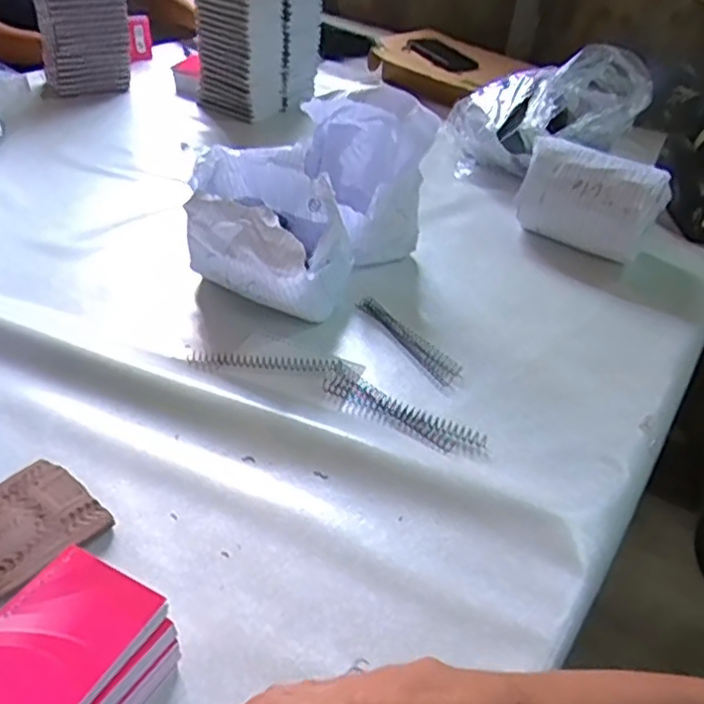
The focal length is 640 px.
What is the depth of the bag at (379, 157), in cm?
82.0
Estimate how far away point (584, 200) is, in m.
0.83
